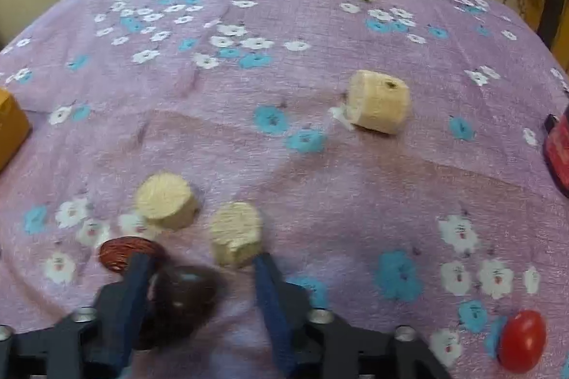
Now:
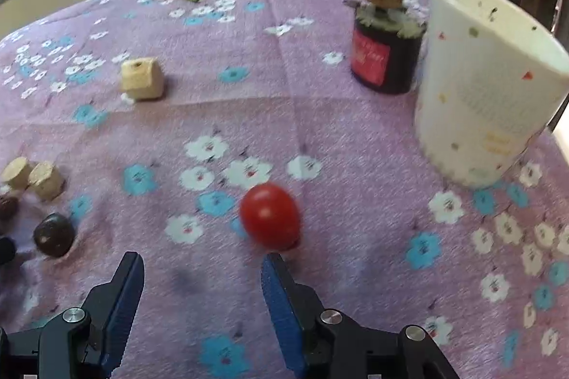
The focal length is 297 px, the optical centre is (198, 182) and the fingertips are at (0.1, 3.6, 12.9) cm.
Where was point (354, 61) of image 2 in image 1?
[555, 154]
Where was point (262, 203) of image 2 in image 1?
[528, 333]
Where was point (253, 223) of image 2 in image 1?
[515, 352]
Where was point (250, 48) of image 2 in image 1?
[462, 94]
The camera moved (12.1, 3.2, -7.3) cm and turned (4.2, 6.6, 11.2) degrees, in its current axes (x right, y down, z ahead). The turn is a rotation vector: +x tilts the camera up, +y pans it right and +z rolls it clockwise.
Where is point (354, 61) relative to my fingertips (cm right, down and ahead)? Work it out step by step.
Match in image 1: (555, 154)
Lens distortion: too large to triangulate
Depth by eye ≈ 19.4 cm
Right of the camera ≈ 12.1 cm
Down from the camera ≈ -9.4 cm
From the fingertips = (right, down, depth) − fingertips = (12.1, -9.4, 19.4) − (0.1, 3.6, 12.9) = (12.0, -13.0, 6.5) cm
Between the fingers? no
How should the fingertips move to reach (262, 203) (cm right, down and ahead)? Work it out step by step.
Match in image 1: (528, 333)
Lens distortion: too large to triangulate
Depth by eye ≈ 13.2 cm
Right of the camera = (x − centre x) × depth / focal length = (262 − 198) × 13.2 / 297 = 2.8 cm
Down from the camera = (y − centre y) × depth / focal length = (203 − 182) × 13.2 / 297 = 0.9 cm
From the fingertips = (right, down, depth) − fingertips = (2.8, 0.9, 13.2) − (0.1, 3.6, 12.9) = (2.7, -2.7, 0.3) cm
Between the fingers? no
